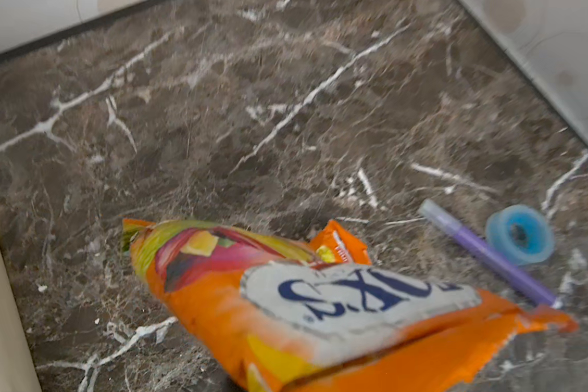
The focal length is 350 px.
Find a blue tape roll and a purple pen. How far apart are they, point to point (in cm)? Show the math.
Blue tape roll: at (519, 232), depth ≈ 31.9 cm
Purple pen: at (522, 282), depth ≈ 30.6 cm
Gap in the image plane ≈ 3.9 cm
Depth gap = 31.9 − 30.6 = 1.3 cm
Straight-line distance = √(gap in the image plane² + depth gap²) = √(3.9² + 1.3²) = 4.1 cm
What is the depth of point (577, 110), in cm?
43.3
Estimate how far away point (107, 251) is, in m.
0.32
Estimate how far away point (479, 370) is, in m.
0.29
